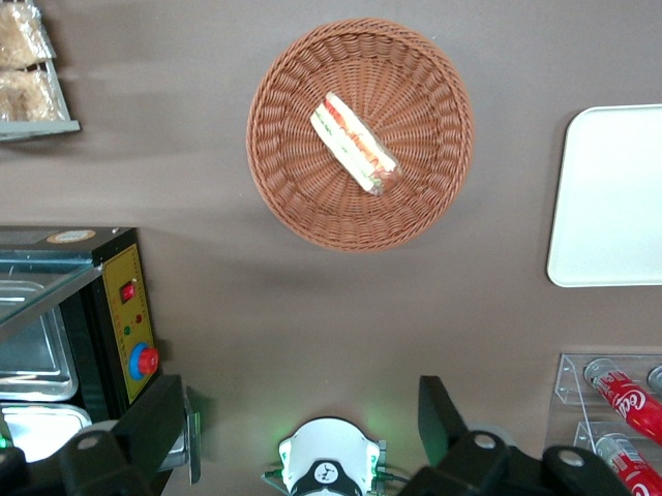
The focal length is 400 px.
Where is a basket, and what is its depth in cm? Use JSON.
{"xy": [300, 203], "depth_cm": 58.2}
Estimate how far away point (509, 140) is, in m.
0.560
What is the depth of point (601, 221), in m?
0.591
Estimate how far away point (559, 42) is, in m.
0.517
